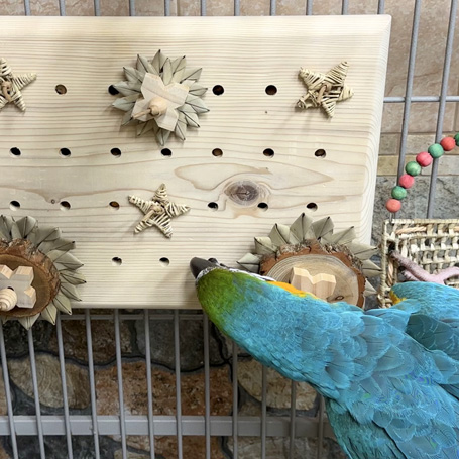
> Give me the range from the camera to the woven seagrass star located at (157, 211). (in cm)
Approximately 82.8 centimeters.
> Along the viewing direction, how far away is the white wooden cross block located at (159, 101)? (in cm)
Approximately 77.6 centimeters.
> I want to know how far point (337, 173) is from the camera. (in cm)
Approximately 80.9 centimeters.
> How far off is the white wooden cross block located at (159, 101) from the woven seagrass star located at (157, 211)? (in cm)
Approximately 10.9 centimeters.
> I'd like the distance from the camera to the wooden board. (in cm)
Approximately 81.9 centimeters.
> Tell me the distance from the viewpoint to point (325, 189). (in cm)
Approximately 81.6 centimeters.
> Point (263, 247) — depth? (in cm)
Approximately 82.1 centimeters.
